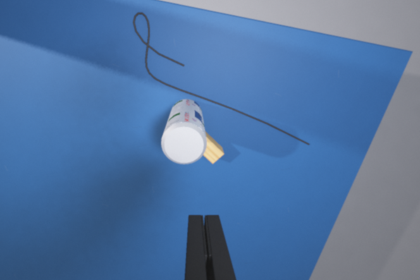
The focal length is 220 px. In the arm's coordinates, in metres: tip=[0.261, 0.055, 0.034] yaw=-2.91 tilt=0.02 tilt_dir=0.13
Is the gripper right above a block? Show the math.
Block: at (212, 150)
Where the gripper would land: (197, 138)
Error right in the picture ≈ 0.030 m
Error up in the picture ≈ -0.063 m
Picture right, in the arm's axes = (cos(yaw), sin(yaw)) = (cos(-2.91), sin(-2.91)) = (-0.973, -0.230)
Picture up, in the arm's axes = (-sin(yaw), cos(yaw)) = (0.230, -0.973)
Move = error right × picture right + error up × picture up = 0.030 × (-0.973, -0.230) + (-0.063) × (0.230, -0.973) = (-0.044, 0.054) m
Target = tip + move = (0.261, 0.055) + (-0.044, 0.054) = (0.217, 0.109) m
Length of the move = √((-0.044)² + 0.054²) = 0.070 m
Lined up (within 0.02 m)? 0.070 ≥ 0.02, so no
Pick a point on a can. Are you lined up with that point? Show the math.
Can: at (185, 133)
Where the gripper would land: (197, 138)
Error right in the picture ≈ -0.014 m
Error up in the picture ≈ 0.006 m
Picture right, in the arm's axes = (cos(yaw), sin(yaw)) = (cos(-2.91), sin(-2.91)) = (-0.973, -0.230)
Picture up, in the arm's axes = (-sin(yaw), cos(yaw)) = (0.230, -0.973)
Move = error right × picture right + error up × picture up = -0.014 × (-0.973, -0.230) + 0.006 × (0.230, -0.973) = (0.015, -0.003) m
Target = tip + move = (0.261, 0.055) + (0.015, -0.003) = (0.276, 0.052) m
Length of the move = √(0.015² + (-0.003)²) = 0.015 m
Lined up (within 0.02 m)? 0.015 < 0.02, so yes
